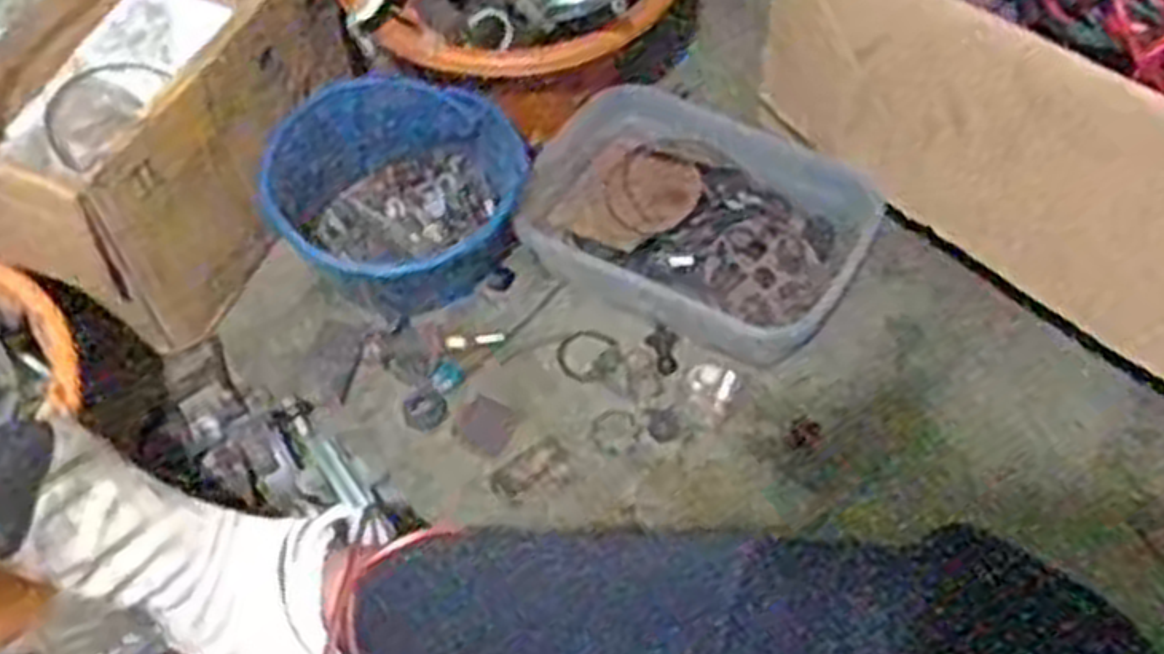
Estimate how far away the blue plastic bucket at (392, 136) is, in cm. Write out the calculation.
Endpoints: (257, 176), (529, 176)
True size ≈ 20.2 cm
Apparent size = 529 − 257 = 272 px
Focal length ≈ 1250 px
Distance = focal length × true size / apparent size = 1250 × 20.2 / 272 = 92.8 cm
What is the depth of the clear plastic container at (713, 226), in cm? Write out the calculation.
Endpoints: (544, 146), (847, 292)
True size ≈ 25.2 cm
Apparent size = √((847 − 544)² + (292 − 146)²) = 336 px
Distance = focal length × true size / apparent size = 1250 × 25.2 / 336 = 93.8 cm
